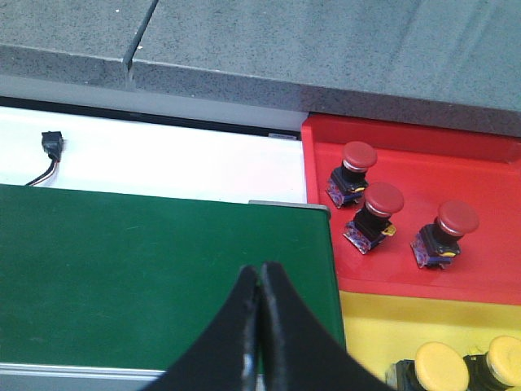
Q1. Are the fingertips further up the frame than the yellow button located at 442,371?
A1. yes

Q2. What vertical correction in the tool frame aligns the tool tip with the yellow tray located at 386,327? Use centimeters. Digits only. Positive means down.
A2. 18.6

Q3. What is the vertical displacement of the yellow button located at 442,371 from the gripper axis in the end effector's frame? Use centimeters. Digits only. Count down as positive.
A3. 14.9

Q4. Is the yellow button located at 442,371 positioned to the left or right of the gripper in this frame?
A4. right

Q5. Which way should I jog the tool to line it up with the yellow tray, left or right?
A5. right

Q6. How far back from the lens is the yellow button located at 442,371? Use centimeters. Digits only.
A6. 28.2

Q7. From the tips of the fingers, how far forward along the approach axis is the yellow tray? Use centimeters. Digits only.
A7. 21.1

